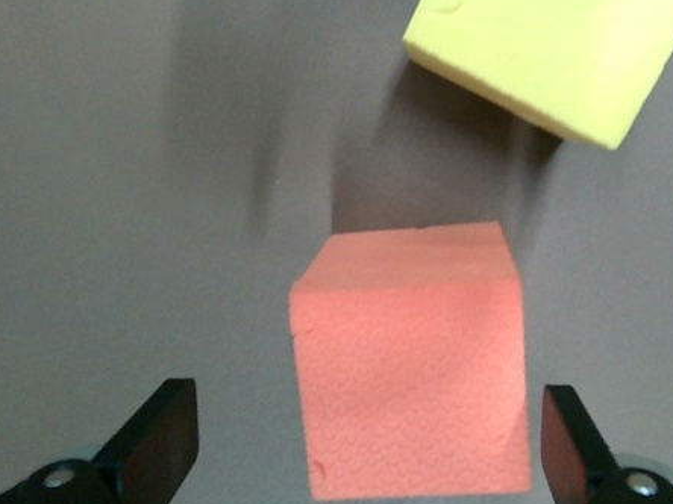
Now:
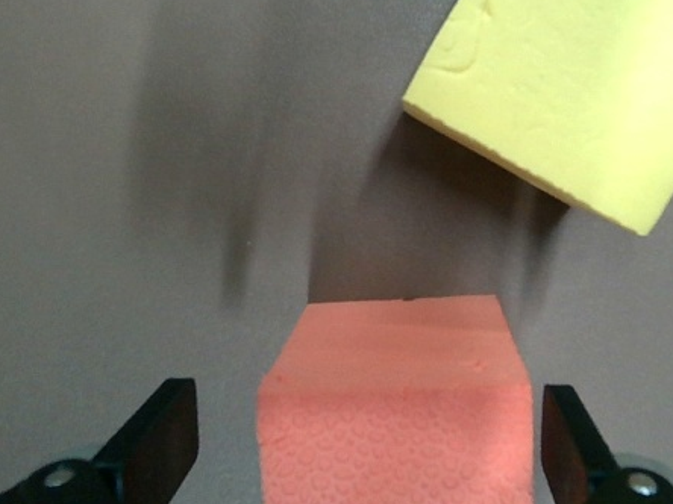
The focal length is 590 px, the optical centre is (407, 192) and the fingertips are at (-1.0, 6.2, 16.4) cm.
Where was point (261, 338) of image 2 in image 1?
[288, 266]
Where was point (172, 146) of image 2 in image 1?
[204, 98]
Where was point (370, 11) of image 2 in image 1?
out of view
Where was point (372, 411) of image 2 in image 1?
[386, 304]
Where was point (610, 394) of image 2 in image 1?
[605, 326]
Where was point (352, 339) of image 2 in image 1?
[370, 255]
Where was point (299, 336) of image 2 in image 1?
[324, 255]
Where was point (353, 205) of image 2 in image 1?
[369, 145]
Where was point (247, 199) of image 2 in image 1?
[272, 141]
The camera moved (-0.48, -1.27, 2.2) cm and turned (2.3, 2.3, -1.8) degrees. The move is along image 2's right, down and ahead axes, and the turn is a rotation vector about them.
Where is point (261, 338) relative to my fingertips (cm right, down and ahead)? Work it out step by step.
In image 1: (288, 266)
Lens distortion: small
Corrected for the turn = (288, 266) rotated by (-2.3, -2.3, 1.8) degrees = (260, 287)
Disparity in y = 287 - 338 = -51 px
Pixels from centre = 287 - 192 = 95 px
Depth = (focal length * move down - pixels from centre * move ahead) / disparity = (590 * (-1.27) - 95 * 2.2) / (-51) = (-749.3 - 209) / (-51) = -958.3 / (-51) = 18.8 cm
Right of the camera = (x - centre x) * depth / focal length = (261 - 407) * 18.8 / 590 = -4.7 cm
Down from the camera = (y - centre y) * depth / focal length = (338 - 192) * 18.8 / 590 = 4.7 cm
Offset = (right, down, depth) - fingertips = (-4.7, 4.7, 18.8) - (-1.0, 6.2, 16.4) = (-3.7, -1.5, 2.4) cm
Between the fingers? no
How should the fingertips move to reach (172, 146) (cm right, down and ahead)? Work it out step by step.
In image 1: (204, 98)
Lens distortion: small
Corrected for the turn = (204, 98) rotated by (-2.3, -2.3, 1.8) degrees = (181, 114)
Disparity in y = 114 - 146 = -32 px
Pixels from centre = 114 - 192 = -78 px
Depth = (focal length * move down - pixels from centre * move ahead) / disparity = (590 * (-1.27) - (-78) * 2.2) / (-32) = (-749.3 - (-171.6)) / (-32) = -577.7 / (-32) = 18.1 cm
Right of the camera = (x - centre x) * depth / focal length = (172 - 407) * 18.1 / 590 = -7.2 cm
Down from the camera = (y - centre y) * depth / focal length = (146 - 192) * 18.1 / 590 = -1.4 cm
Offset = (right, down, depth) - fingertips = (-7.2, -1.4, 18.1) - (-1.0, 6.2, 16.4) = (-6.2, -7.6, 1.7) cm
Between the fingers? no
